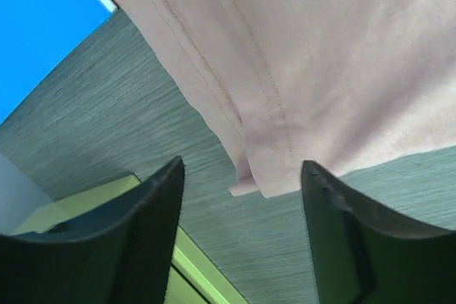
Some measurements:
Input: What is the distance that the fingertips are from the pink cloth at (348, 45)?
Output: Approximately 7.4 centimeters.
Input: Approach-axis distance from fingertips to the blue folder at (41, 12), please.
Output: Approximately 7.4 centimeters.
Input: Does the end effector need a leftward or rightward shift to align with the blue folder at (41, 12)?
Output: Left.
